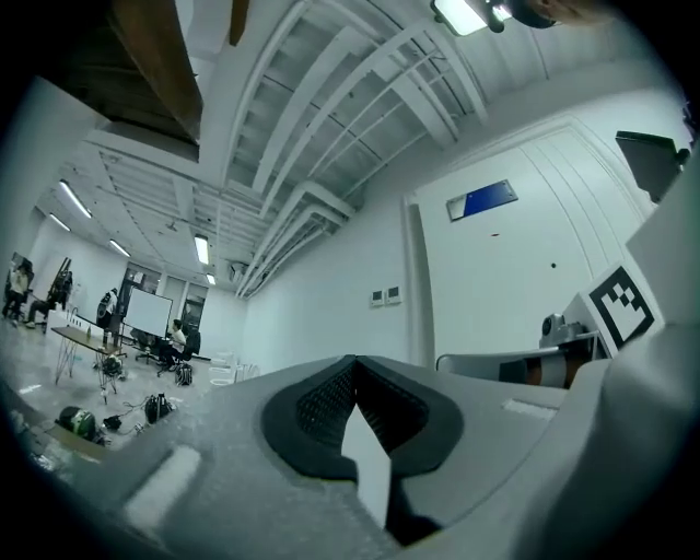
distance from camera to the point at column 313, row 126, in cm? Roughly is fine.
68 cm
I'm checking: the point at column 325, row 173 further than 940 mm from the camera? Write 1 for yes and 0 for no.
1
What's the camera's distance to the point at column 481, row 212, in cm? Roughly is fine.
50 cm
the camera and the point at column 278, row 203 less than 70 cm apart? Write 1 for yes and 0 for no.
0
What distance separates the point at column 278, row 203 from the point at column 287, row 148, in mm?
547 mm
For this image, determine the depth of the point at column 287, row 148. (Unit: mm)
939 mm
